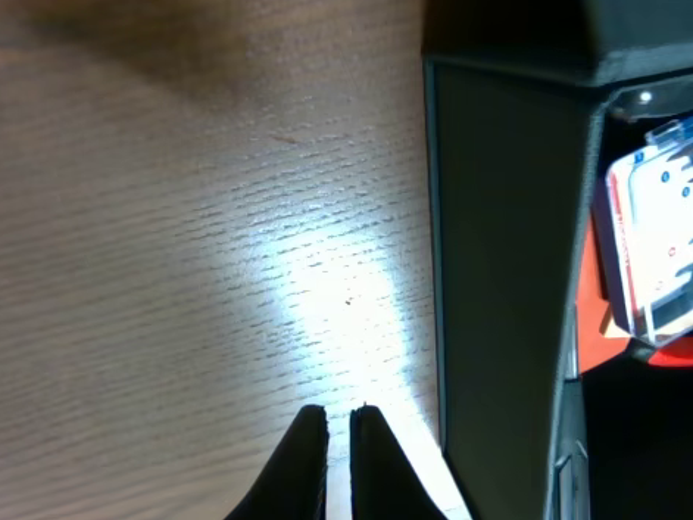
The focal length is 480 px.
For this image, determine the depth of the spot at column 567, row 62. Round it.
8 centimeters
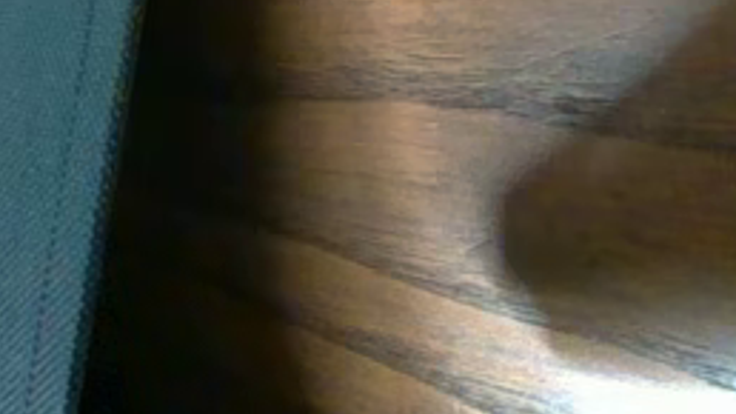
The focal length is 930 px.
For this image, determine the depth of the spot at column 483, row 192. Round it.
10 centimeters
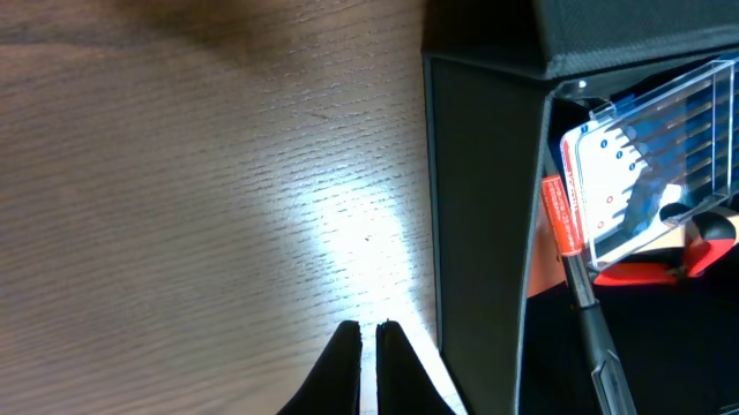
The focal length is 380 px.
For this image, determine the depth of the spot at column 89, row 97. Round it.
14 centimeters
